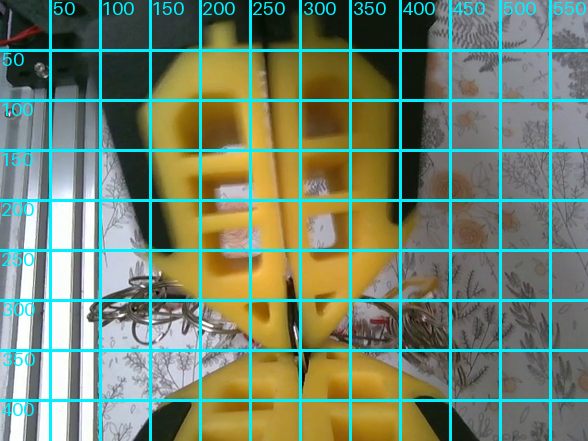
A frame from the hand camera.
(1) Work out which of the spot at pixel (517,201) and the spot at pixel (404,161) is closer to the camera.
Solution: spot at pixel (404,161)
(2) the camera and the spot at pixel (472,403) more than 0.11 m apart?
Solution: Yes.
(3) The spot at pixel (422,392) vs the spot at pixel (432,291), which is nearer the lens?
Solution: spot at pixel (422,392)
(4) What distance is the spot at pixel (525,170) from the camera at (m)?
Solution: 0.330
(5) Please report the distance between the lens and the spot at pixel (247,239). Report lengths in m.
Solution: 0.301
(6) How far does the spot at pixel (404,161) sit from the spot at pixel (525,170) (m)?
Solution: 0.330
